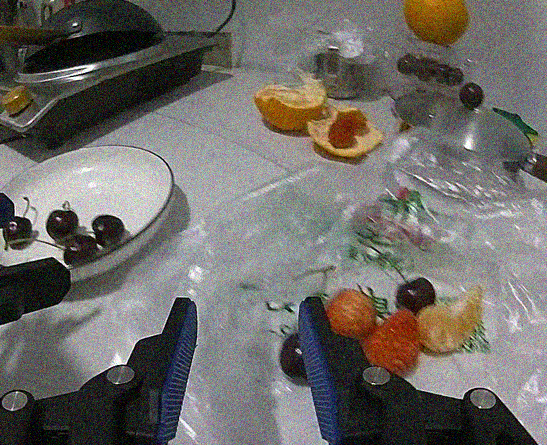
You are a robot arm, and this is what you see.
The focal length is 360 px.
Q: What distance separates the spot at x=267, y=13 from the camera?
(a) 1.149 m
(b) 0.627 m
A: b
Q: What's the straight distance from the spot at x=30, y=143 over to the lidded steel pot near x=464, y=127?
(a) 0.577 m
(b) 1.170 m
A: a
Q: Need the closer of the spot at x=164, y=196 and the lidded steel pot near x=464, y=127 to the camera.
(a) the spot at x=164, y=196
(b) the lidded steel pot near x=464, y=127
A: a
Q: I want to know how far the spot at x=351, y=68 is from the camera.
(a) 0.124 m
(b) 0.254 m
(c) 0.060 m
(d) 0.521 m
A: d
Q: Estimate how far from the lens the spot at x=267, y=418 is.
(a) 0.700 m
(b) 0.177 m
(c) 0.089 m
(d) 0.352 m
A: b
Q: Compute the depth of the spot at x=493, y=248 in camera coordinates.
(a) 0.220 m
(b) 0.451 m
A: a
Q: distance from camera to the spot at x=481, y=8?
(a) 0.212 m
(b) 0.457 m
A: b
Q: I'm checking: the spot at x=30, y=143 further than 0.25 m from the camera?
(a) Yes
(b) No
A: a
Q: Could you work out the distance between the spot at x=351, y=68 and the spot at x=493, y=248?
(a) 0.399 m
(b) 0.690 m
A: a
